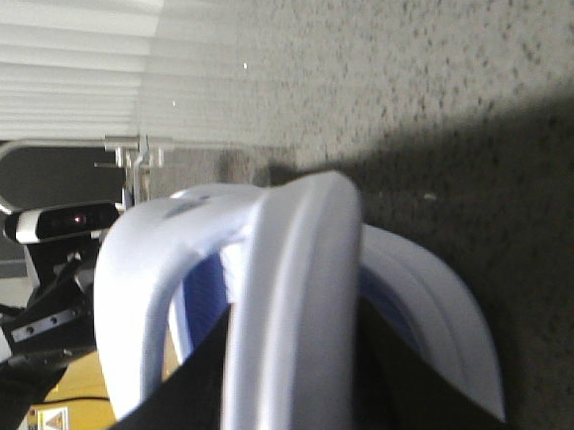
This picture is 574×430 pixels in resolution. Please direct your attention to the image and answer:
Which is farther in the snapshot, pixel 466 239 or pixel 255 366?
pixel 466 239

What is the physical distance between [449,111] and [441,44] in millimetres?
21

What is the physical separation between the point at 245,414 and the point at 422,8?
0.447 ft

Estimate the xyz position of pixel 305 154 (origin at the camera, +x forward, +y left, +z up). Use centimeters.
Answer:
(24.5, -1.0, 3.1)

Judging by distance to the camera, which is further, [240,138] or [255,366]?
[240,138]

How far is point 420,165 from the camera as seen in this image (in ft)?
0.517

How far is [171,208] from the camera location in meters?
0.136

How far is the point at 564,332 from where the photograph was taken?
0.363 ft

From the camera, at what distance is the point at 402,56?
166 millimetres

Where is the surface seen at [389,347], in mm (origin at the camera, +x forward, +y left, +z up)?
(89, -18, -24)

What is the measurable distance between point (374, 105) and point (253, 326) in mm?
128

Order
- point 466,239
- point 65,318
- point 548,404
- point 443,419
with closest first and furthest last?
point 443,419 → point 548,404 → point 466,239 → point 65,318

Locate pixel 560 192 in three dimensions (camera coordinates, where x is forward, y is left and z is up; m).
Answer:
(0.110, -0.061, 0.005)

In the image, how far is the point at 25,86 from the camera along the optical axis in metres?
1.018

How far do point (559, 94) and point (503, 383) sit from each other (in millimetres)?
73

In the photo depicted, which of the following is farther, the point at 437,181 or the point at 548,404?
the point at 437,181

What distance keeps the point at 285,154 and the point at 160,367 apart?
176mm

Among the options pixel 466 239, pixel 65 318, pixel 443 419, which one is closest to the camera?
pixel 443 419

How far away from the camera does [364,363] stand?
0.090m

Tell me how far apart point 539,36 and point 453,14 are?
0.110 feet

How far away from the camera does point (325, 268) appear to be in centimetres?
7.9

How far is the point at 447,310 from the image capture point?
127 mm

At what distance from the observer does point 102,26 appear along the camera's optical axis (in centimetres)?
82.0
